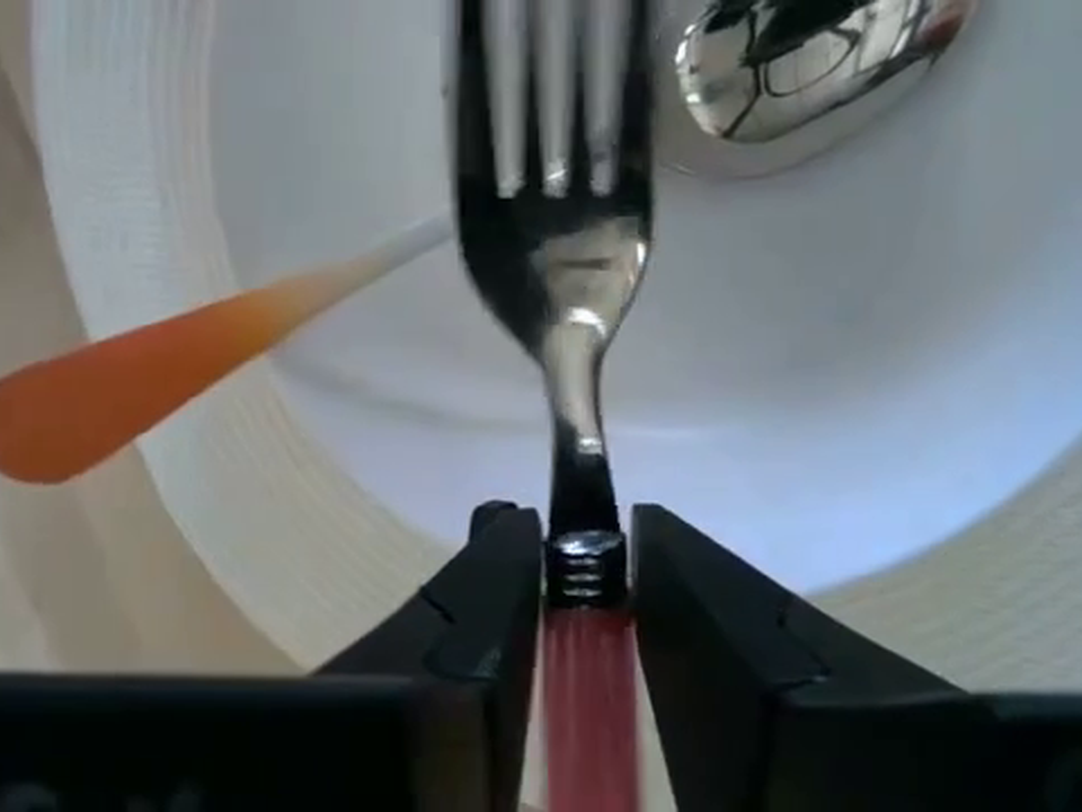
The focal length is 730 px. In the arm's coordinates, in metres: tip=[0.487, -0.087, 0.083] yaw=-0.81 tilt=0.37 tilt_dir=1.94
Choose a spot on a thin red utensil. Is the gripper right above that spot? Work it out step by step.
Thin red utensil: pixel (589, 650)
Going straight down, the gripper lands at: (669, 426)
Offset right in the image ≈ 0.006 m (measured parallel to the ground, though from here the point appears left of the landing spot)
Offset up in the image ≈ -0.008 m
Image right, in the arm's axes = (cos(yaw), sin(yaw)) = (cos(-0.81), sin(-0.81)) = (0.689, -0.724)
Image up, in the arm's axes = (-sin(yaw), cos(yaw)) = (0.724, 0.689)
Move = offset right * image right + offset up * image up = 0.006 * (0.689, -0.724) + (-0.008) * (0.724, 0.689) = (-0.002, -0.010) m
Target = tip + move = (0.487, -0.087) + (-0.002, -0.010) = (0.485, -0.097) m
Length of the move = sqrt((-0.002)^2 + (-0.010)^2) = 0.010 m
Lined up (within 0.02 m)? 0.010 < 0.02, so yes
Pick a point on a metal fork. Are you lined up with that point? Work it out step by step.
Metal fork: pixel (553, 233)
Going straight down, the gripper lands at: (669, 426)
Offset right in the image ≈ -0.008 m
Offset up in the image ≈ 0.045 m
Image right, in the arm's axes = (cos(yaw), sin(yaw)) = (cos(-0.81), sin(-0.81)) = (0.689, -0.724)
Image up, in the arm's axes = (-sin(yaw), cos(yaw)) = (0.724, 0.689)
Move = offset right * image right + offset up * image up = -0.008 * (0.689, -0.724) + 0.045 * (0.724, 0.689) = (0.027, 0.037) m
Target = tip + move = (0.487, -0.087) + (0.027, 0.037) = (0.514, -0.050) m
Length of the move = sqrt(0.027^2 + 0.037^2) = 0.046 m
Lined up (within 0.02 m)? 0.046 >= 0.02, so no
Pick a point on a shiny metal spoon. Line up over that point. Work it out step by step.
Shiny metal spoon: pixel (785, 71)
Going straight down, the gripper lands at: (669, 426)
Offset right in the image ≈ 0.024 m
Offset up in the image ≈ 0.078 m
Image right, in the arm's axes = (cos(yaw), sin(yaw)) = (cos(-0.81), sin(-0.81)) = (0.689, -0.724)
Image up, in the arm's axes = (-sin(yaw), cos(yaw)) = (0.724, 0.689)
Move = offset right * image right + offset up * image up = 0.024 * (0.689, -0.724) + 0.078 * (0.724, 0.689) = (0.073, 0.036) m
Target = tip + move = (0.487, -0.087) + (0.073, 0.036) = (0.560, -0.051) m
Length of the move = sqrt(0.073^2 + 0.036^2) = 0.081 m
Lined up before moving (within 0.02 m)? 0.081 >= 0.02, so no
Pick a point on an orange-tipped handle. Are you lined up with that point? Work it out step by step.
Orange-tipped handle: pixel (64, 413)
Going straight down, the gripper lands at: (669, 426)
Offset right in the image ≈ -0.086 m
Offset up in the image ≈ 0.017 m
Image right, in the arm's axes = (cos(yaw), sin(yaw)) = (cos(-0.81), sin(-0.81)) = (0.689, -0.724)
Image up, in the arm's axes = (-sin(yaw), cos(yaw)) = (0.724, 0.689)
Move = offset right * image right + offset up * image up = -0.086 * (0.689, -0.724) + 0.017 * (0.724, 0.689) = (-0.047, 0.074) m
Target = tip + move = (0.487, -0.087) + (-0.047, 0.074) = (0.440, -0.013) m
Length of the move = sqrt((-0.047)^2 + 0.074^2) = 0.088 m
Lined up (within 0.02 m)? 0.088 >= 0.02, so no
